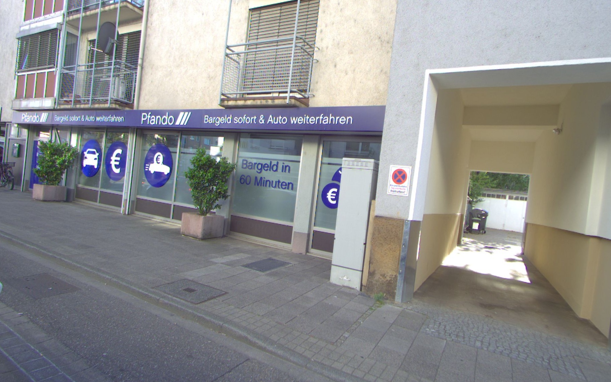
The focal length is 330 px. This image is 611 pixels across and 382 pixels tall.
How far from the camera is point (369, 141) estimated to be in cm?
639

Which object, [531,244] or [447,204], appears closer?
[447,204]

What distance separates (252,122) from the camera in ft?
23.4

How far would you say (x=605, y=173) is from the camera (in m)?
4.76

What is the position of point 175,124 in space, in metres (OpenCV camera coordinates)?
(-3.23, -1.58, 8.30)

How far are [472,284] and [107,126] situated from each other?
10.2m

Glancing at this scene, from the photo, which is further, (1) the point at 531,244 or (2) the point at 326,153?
(1) the point at 531,244

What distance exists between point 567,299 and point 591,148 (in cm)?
260

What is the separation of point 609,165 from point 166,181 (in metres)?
9.36

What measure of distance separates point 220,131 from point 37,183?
31.3ft

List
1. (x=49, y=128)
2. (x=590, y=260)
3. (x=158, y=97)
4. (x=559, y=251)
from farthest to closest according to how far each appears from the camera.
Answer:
(x=49, y=128), (x=158, y=97), (x=559, y=251), (x=590, y=260)

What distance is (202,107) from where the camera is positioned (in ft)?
28.0

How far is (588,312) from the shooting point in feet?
15.6

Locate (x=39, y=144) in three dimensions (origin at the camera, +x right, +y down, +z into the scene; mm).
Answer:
(-8419, -1420, 10706)

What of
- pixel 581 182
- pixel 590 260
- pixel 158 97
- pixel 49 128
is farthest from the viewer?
pixel 49 128

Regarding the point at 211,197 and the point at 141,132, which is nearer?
the point at 211,197

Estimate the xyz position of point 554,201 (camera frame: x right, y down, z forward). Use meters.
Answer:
(5.82, 0.25, 7.61)

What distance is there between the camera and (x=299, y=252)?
272 inches

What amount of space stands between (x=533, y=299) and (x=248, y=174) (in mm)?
6343

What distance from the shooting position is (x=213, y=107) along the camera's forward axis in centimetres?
839

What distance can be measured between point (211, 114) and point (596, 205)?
24.2 ft

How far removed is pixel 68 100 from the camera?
11036 mm

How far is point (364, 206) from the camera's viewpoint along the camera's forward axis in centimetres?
487
